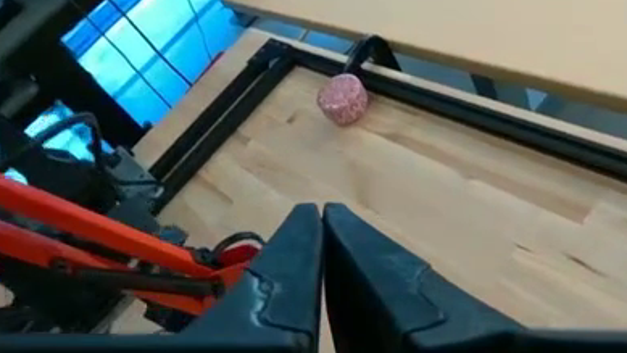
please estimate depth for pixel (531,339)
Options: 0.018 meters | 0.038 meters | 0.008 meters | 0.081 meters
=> 0.038 meters
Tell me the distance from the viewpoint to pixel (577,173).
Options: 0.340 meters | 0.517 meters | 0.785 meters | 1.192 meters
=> 0.517 meters
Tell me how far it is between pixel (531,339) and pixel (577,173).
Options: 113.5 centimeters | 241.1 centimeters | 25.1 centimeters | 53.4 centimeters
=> 53.4 centimeters
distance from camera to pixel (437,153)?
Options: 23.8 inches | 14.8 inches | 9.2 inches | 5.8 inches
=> 23.8 inches
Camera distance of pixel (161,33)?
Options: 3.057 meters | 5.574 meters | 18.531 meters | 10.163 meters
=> 3.057 meters
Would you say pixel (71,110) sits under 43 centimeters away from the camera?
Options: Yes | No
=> No
